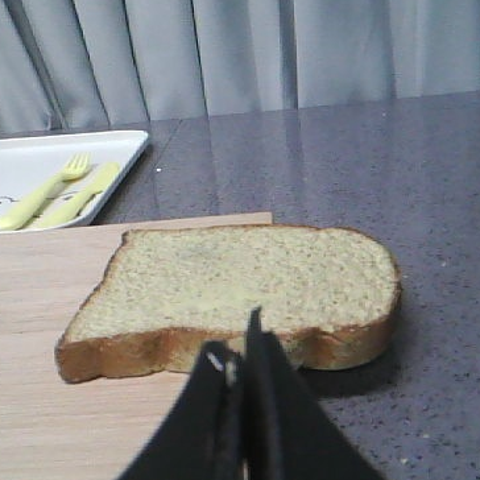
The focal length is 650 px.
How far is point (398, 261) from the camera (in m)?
0.369
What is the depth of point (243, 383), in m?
0.095
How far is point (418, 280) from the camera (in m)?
0.347
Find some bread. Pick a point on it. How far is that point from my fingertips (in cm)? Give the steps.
Where the fingertips would meet: pixel (245, 388), depth: about 11.7 cm
Bread: pixel (176, 290), depth: about 29.5 cm
Ahead = object depth - fingertip depth = 29.5 - 11.7 = 17.8 cm
Right of the fingertips: about -2.7 cm
Down from the fingertips: about 0.5 cm
Distance = sqrt(ahead^2 + right^2 + down^2) = sqrt(17.8^2 + (-2.7)^2 + 0.5^2) = 18.0 cm
